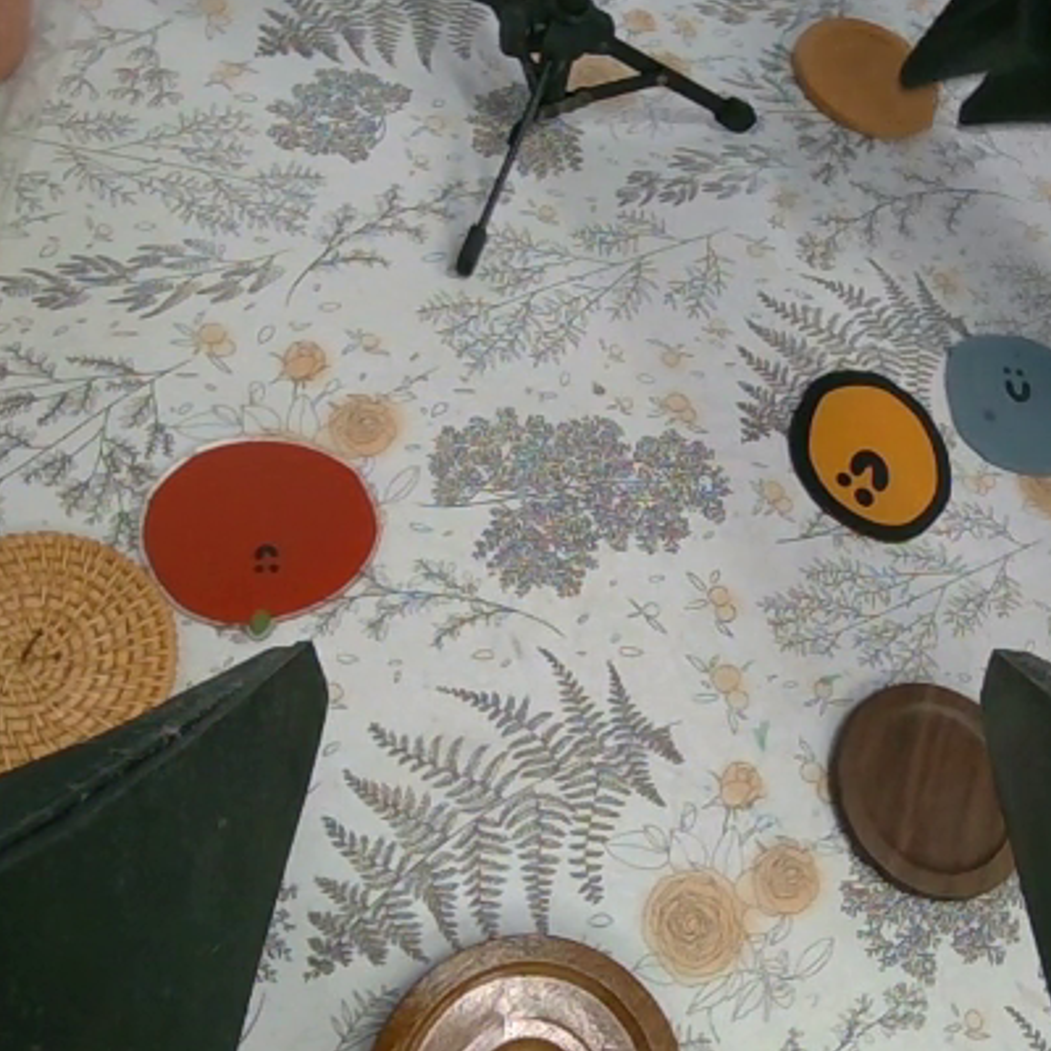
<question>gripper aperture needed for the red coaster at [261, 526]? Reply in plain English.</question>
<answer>Around 8.6 centimetres, I'd say.</answer>
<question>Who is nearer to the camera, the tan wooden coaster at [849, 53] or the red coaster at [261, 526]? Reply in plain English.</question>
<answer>Should be the red coaster.</answer>
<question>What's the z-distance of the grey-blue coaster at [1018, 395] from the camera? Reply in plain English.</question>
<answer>58.3 centimetres, roughly.</answer>
